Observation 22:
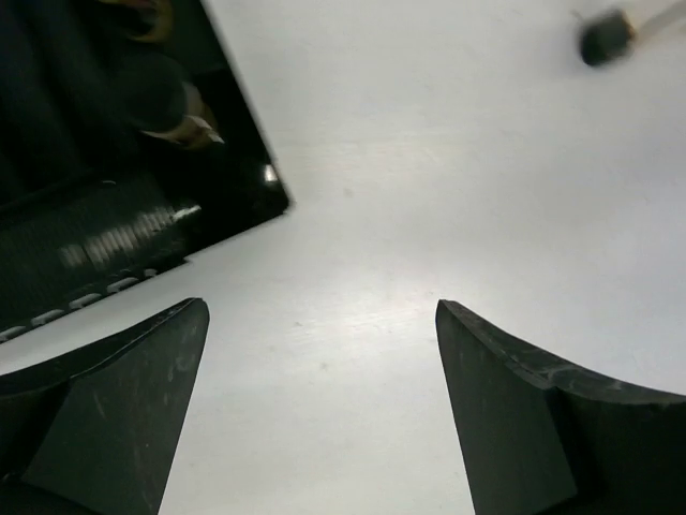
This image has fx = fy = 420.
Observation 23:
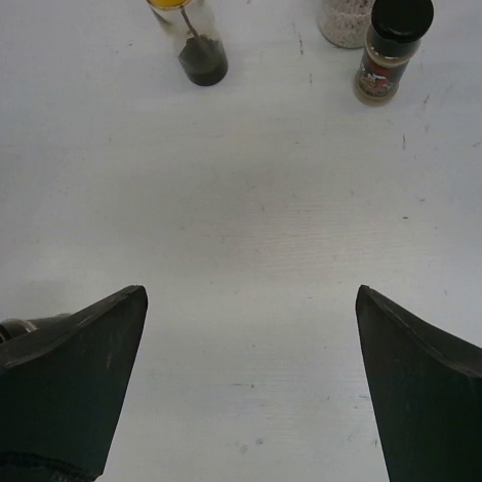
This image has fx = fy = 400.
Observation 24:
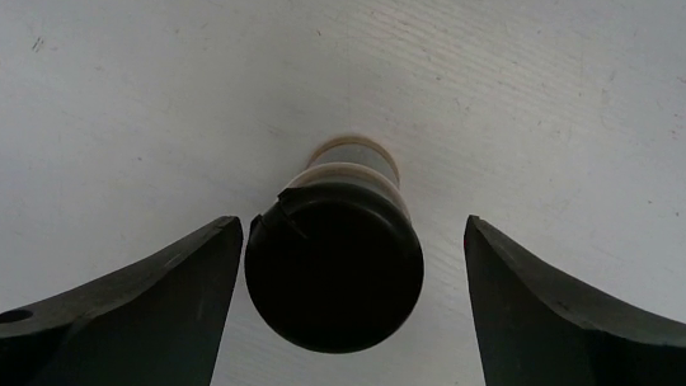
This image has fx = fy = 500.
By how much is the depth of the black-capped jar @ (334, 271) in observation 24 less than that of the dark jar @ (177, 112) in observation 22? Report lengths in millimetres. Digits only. 110
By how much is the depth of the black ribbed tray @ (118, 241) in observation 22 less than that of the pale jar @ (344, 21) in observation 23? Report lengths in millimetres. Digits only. 57
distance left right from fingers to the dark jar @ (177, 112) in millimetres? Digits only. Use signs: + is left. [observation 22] 77
